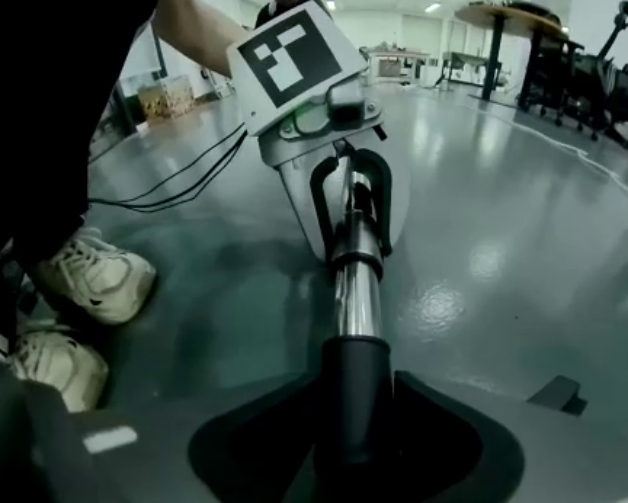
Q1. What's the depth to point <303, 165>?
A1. around 19.6 cm

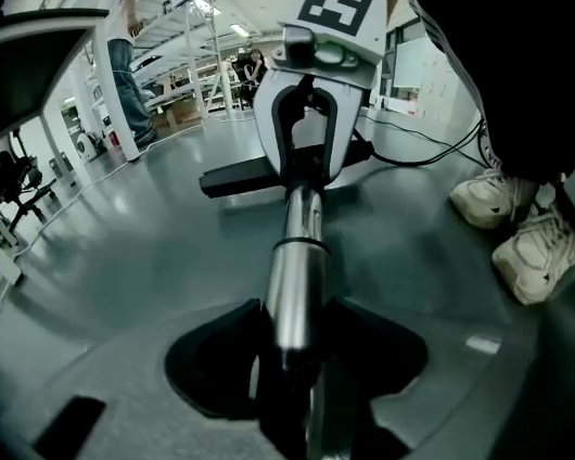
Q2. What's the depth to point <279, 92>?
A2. around 13.9 cm

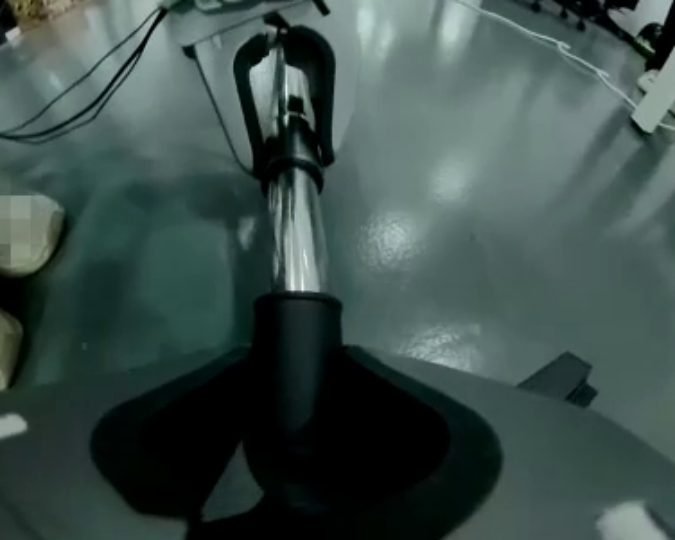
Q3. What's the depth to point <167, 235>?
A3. around 21.2 cm

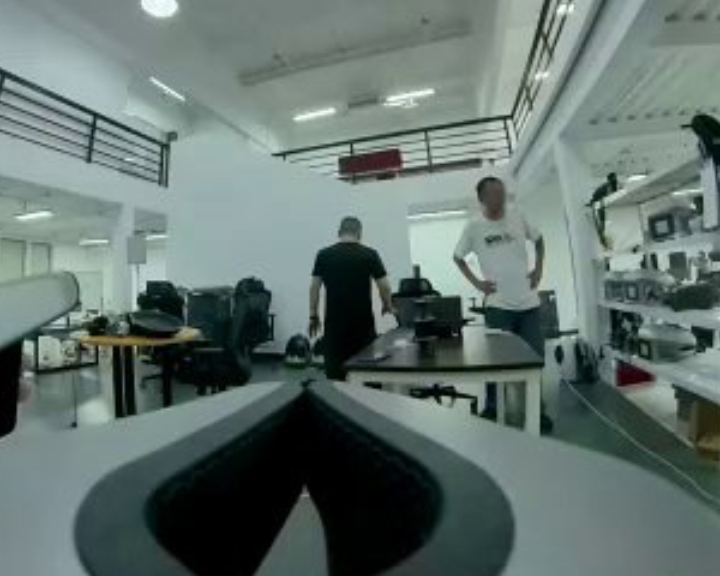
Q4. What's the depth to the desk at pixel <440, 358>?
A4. around 148.9 cm

